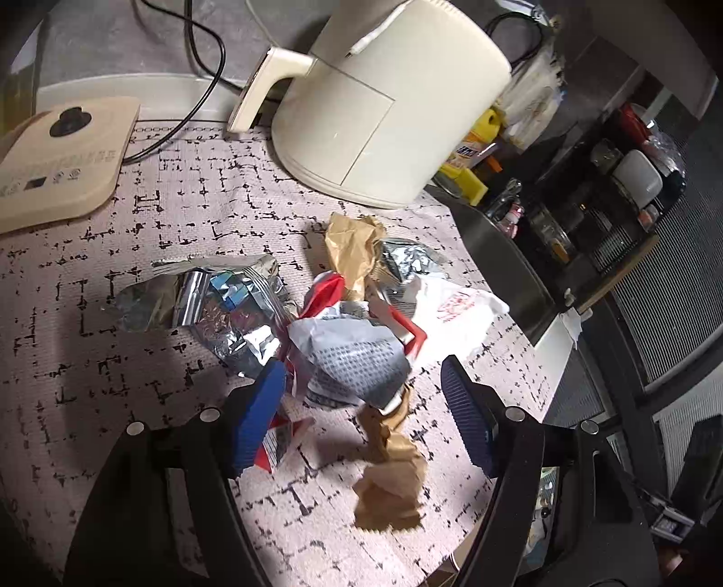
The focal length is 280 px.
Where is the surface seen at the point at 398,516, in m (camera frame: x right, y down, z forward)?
(0.014, 0.087, 0.080)

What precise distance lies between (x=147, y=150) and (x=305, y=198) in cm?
18.3

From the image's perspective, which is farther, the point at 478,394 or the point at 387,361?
the point at 387,361

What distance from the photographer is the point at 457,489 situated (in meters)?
0.168

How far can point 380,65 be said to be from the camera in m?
0.184

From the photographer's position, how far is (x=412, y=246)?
0.816 feet

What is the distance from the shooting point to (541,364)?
0.351m

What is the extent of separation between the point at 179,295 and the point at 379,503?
0.119 metres

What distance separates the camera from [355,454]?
6.05 inches

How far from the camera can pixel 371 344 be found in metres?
0.130

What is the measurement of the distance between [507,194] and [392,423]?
24.92 inches

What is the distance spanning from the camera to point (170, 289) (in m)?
0.097

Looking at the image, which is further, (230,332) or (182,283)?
(230,332)

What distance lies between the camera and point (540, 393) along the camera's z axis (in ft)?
0.997

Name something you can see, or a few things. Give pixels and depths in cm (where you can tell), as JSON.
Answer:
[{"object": "red-and-white packet", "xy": [280, 443], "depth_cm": 13.7}, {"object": "cream air fryer", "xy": [388, 99], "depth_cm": 21.0}, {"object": "foil packet", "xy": [212, 297], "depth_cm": 11.6}, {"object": "white bag", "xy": [457, 311], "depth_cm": 22.6}, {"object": "beige flat appliance", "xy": [59, 158]}, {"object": "grey printed wrapper", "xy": [356, 356], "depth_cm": 12.5}]

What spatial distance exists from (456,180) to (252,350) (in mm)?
652

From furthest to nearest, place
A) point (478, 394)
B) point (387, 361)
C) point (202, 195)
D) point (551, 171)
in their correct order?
point (551, 171)
point (202, 195)
point (387, 361)
point (478, 394)

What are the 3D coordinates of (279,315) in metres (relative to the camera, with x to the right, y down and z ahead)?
(-0.044, 0.014, 0.145)
